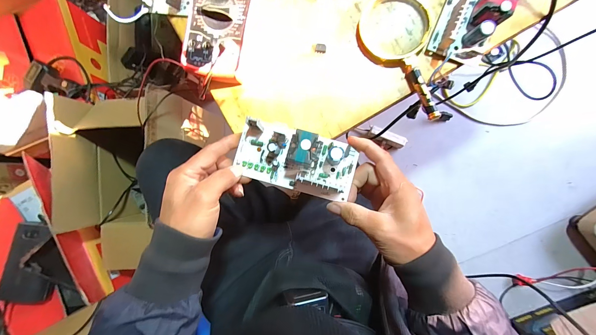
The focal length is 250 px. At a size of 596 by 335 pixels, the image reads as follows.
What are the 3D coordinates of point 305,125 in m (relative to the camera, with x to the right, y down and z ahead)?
(0.011, -0.057, 0.339)

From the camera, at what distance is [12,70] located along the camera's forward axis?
708 millimetres

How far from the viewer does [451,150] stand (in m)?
0.850

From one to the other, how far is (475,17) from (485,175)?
0.701m

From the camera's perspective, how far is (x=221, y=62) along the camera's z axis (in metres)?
0.298

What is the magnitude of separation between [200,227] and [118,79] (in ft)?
2.525

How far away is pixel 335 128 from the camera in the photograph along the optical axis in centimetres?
33.7

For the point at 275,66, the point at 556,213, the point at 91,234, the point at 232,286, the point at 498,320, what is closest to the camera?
the point at 498,320

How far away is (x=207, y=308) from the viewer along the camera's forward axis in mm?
434

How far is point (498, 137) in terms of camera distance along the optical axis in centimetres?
81.9

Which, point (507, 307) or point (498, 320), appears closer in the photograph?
point (498, 320)

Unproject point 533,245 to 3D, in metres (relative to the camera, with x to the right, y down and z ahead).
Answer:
(0.734, 0.243, 0.786)

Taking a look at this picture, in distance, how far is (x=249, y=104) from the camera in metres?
0.348

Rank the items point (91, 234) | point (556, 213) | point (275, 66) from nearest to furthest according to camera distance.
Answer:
1. point (275, 66)
2. point (91, 234)
3. point (556, 213)

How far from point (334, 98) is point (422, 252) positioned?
21.2cm

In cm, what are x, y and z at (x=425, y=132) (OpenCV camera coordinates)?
(42.8, -11.8, 85.0)

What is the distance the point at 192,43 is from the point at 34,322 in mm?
888

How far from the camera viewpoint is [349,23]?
337 millimetres

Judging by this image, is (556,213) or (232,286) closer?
(232,286)

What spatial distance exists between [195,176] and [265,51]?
0.618ft

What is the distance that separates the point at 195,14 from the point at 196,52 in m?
0.046

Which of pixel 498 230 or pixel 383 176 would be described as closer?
pixel 383 176

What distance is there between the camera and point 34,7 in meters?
0.687
